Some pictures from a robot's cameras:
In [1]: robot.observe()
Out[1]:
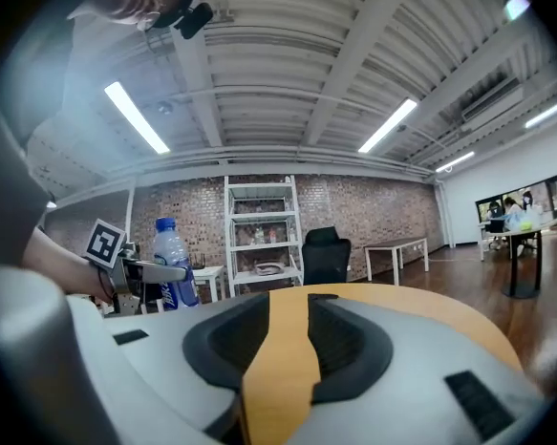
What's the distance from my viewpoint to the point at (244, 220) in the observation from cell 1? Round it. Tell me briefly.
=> Roughly 2.2m from the viewpoint.
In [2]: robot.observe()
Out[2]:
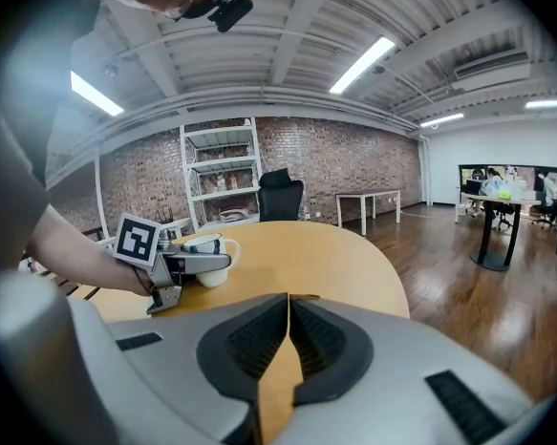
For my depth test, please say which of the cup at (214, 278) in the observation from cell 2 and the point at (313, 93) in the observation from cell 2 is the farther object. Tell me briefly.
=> I'd go with the point at (313, 93) in the observation from cell 2.
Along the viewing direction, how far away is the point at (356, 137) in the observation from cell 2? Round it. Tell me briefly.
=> The point at (356, 137) in the observation from cell 2 sits about 2.9m away.
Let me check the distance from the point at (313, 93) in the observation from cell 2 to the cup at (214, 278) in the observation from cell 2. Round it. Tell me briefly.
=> It comes to 3.0m.
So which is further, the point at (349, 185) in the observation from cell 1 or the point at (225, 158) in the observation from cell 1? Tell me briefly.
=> The point at (349, 185) in the observation from cell 1 is deeper.
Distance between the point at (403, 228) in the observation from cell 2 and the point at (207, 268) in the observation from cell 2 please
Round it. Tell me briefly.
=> approx 3.3m
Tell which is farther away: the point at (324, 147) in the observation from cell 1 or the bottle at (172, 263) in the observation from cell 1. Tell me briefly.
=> The point at (324, 147) in the observation from cell 1 lies farther out.
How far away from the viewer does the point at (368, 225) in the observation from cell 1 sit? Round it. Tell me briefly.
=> Around 2.9m.
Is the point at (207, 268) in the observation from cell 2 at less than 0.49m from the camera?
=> Yes.
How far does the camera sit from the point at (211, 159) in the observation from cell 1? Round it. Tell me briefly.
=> Around 2.4m.
